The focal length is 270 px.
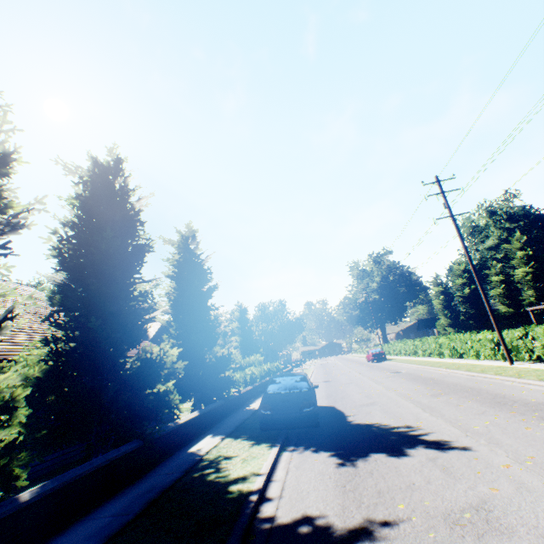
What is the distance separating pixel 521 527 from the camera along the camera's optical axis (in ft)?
10.3

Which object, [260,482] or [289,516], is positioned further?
[260,482]

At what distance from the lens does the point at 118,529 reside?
4.35m

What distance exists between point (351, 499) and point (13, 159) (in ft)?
30.6

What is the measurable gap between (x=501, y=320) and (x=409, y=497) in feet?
169

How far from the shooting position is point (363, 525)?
11.9 feet

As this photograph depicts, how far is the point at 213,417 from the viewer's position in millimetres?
11617

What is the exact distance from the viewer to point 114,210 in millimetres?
9273

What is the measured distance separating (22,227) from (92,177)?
4.26 metres

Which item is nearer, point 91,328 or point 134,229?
point 91,328

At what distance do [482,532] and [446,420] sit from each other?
4903 mm

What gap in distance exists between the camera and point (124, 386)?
316 inches

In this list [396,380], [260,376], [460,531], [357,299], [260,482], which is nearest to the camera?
[460,531]

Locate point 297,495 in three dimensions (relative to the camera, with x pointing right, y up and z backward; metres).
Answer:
(0.45, -3.87, -4.72)

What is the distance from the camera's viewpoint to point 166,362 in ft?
26.2

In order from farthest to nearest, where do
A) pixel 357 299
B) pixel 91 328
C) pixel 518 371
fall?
pixel 357 299 > pixel 518 371 > pixel 91 328

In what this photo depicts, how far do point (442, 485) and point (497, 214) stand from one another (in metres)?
66.6

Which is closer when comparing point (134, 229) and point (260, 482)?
point (260, 482)

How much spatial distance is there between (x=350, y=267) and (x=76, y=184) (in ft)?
234

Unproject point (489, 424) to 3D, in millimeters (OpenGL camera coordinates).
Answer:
(5224, -3670, -6543)

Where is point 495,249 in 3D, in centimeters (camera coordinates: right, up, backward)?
(4440, 448, -5412)

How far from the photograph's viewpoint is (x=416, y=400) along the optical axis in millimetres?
10211

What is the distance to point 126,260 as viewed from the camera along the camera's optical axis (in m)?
9.35
